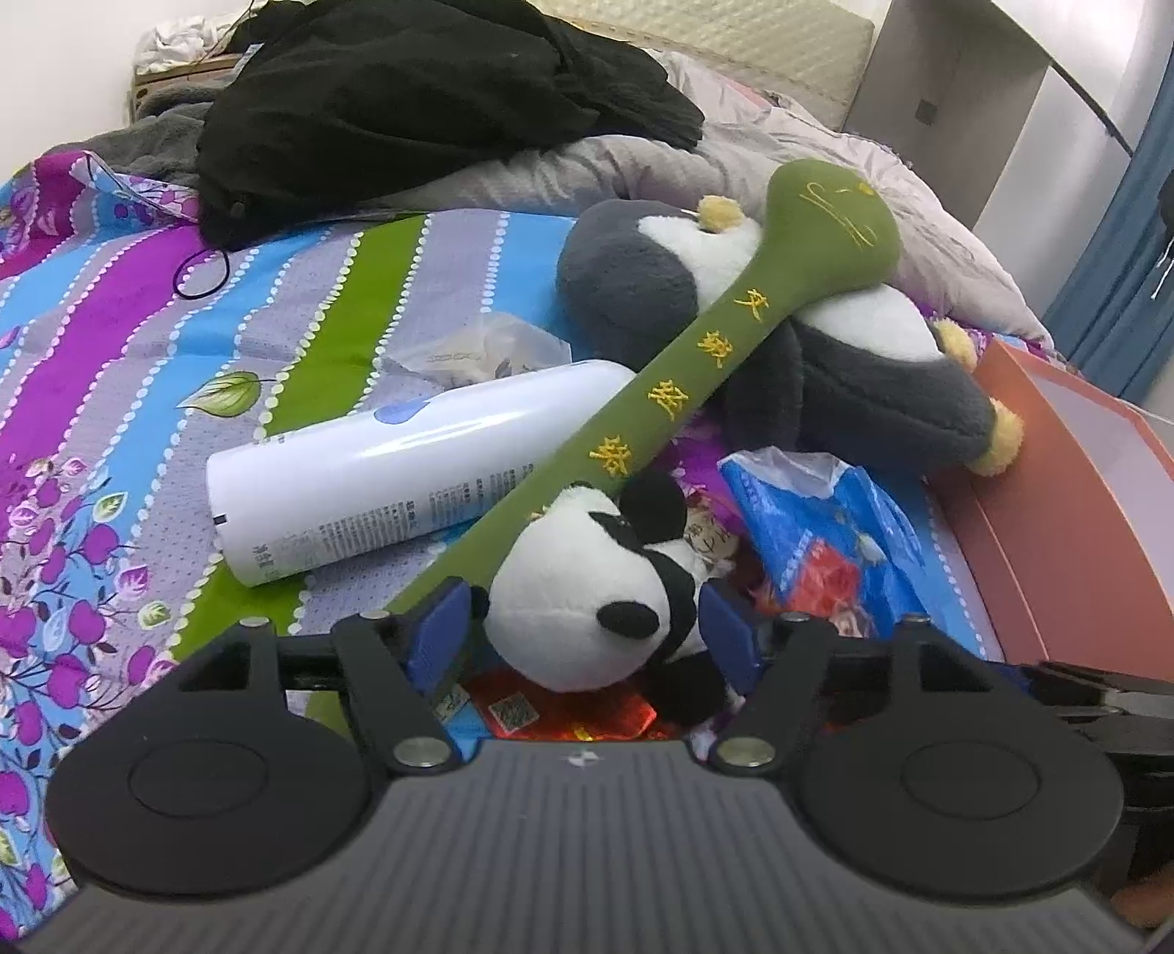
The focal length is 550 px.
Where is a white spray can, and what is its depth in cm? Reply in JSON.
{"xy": [307, 498], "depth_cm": 19.5}
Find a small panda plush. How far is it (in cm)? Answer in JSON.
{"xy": [593, 597], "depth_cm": 14.9}
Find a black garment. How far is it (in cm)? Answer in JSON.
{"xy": [373, 97], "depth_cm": 33.7}
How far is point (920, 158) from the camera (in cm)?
164.1
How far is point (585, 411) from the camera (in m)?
0.245
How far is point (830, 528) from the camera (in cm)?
21.2
